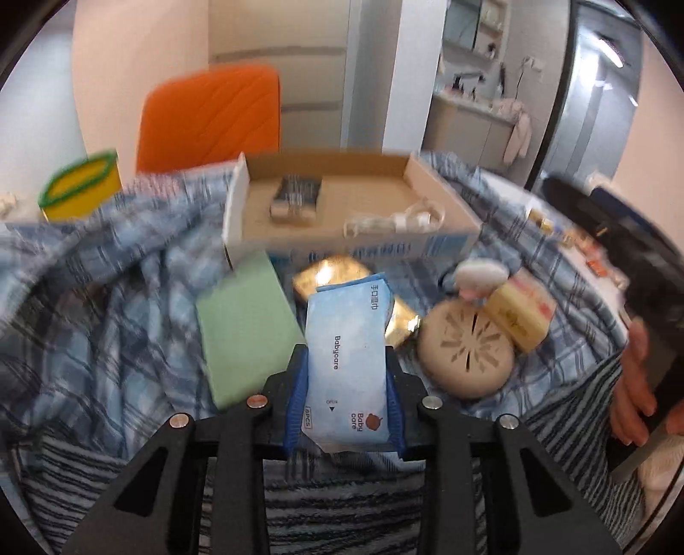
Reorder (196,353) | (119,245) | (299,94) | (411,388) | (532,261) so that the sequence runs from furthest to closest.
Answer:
(299,94) → (532,261) → (119,245) → (196,353) → (411,388)

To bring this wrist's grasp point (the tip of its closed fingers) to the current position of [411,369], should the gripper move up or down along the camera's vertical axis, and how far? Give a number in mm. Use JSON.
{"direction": "down", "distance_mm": 24}

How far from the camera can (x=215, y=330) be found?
16.5cm

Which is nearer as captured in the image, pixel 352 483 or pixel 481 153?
pixel 352 483

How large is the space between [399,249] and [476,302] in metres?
0.082

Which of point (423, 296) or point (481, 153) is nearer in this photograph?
point (423, 296)

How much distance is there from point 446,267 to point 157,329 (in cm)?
25.7

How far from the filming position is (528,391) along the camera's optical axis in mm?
158

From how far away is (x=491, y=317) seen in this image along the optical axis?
18.4 centimetres

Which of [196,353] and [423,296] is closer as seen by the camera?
[196,353]

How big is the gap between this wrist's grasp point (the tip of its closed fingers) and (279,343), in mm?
43

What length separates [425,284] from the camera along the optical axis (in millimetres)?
229

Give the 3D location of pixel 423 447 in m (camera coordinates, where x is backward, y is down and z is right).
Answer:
(-0.061, 0.046, 0.023)

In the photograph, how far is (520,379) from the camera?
0.166 meters

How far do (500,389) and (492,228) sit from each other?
8.76 inches

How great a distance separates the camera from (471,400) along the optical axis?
15.1 cm

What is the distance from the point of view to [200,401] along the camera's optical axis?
13.6cm

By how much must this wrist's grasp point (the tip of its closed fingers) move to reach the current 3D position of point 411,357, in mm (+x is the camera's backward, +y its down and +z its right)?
(-48, 17, 51)

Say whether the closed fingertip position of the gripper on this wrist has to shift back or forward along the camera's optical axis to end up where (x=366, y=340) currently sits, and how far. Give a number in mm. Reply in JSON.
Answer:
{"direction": "back", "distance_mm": 21}

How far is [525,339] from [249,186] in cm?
34.2

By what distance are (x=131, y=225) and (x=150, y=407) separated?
0.184m

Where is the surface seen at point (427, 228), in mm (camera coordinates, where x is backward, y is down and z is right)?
(-263, -60, 92)

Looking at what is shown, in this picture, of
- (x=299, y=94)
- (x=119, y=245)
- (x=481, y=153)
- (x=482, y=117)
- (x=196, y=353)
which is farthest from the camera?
(x=481, y=153)

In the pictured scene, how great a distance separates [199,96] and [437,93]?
124.7 cm

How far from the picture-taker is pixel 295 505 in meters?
0.083

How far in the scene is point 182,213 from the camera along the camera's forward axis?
0.852 feet

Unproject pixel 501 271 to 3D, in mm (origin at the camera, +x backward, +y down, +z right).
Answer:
(-176, -10, 124)
